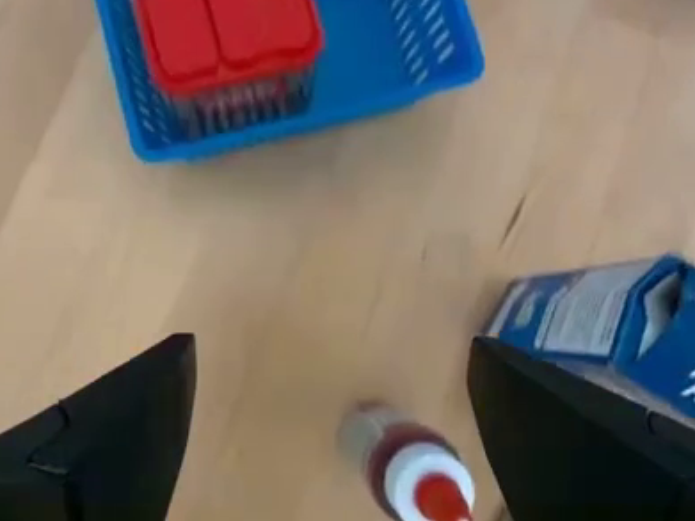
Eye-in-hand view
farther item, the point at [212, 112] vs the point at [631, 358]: point at [212, 112]
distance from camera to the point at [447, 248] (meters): 0.302
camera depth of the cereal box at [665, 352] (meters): 0.181
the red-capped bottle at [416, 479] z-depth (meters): 0.193
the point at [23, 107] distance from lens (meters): 0.272
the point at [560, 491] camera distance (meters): 0.081
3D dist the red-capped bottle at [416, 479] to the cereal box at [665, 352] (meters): 0.084
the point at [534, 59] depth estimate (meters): 0.320
